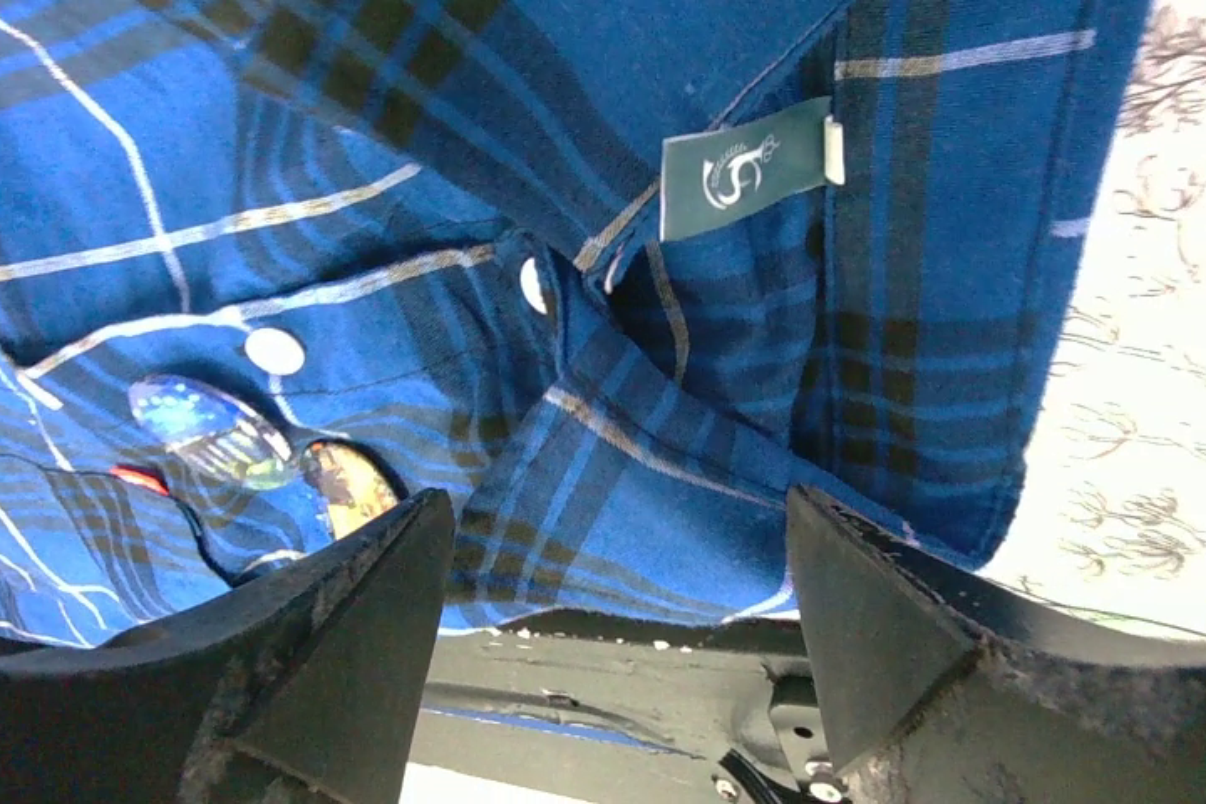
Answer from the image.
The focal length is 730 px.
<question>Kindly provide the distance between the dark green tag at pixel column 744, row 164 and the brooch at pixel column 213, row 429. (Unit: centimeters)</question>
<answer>14.5 cm</answer>
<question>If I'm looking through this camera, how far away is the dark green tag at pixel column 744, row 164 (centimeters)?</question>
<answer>11.4 cm</answer>
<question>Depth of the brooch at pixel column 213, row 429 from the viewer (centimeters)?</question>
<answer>18.1 cm</answer>
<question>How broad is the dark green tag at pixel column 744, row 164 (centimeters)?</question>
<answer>1.5 cm</answer>
